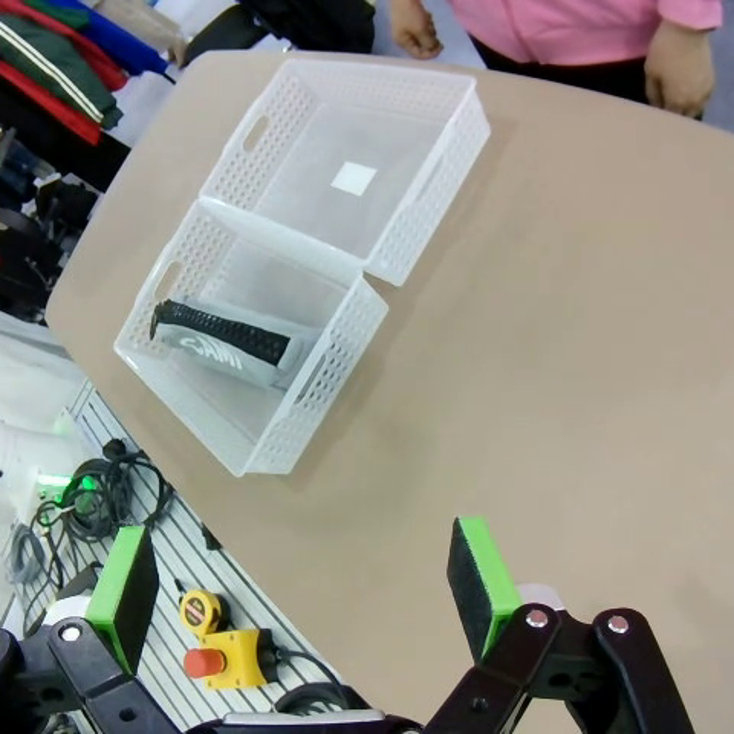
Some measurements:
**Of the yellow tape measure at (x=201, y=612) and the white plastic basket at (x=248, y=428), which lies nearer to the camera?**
white plastic basket

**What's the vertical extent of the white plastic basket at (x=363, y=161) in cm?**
7.4

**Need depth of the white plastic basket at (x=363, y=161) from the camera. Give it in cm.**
59.9

